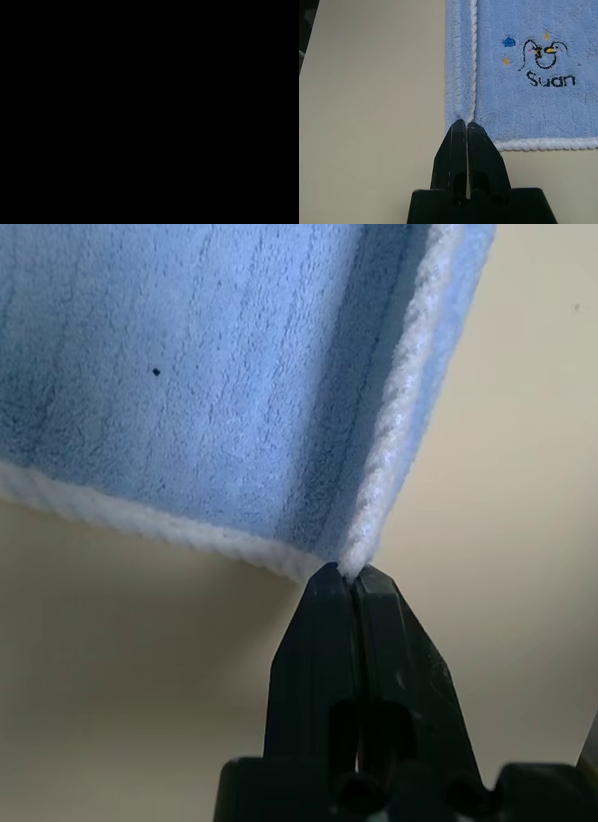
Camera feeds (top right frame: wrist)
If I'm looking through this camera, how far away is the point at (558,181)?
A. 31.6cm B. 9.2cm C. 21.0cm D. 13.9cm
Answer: D
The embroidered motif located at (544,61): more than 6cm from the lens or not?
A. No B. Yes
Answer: B
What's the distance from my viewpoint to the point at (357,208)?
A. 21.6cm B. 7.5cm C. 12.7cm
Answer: C
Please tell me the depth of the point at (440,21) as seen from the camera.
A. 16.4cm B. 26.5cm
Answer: A
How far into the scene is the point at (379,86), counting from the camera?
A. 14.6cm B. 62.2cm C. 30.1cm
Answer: A
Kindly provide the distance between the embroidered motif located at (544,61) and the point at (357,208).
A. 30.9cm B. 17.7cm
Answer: B
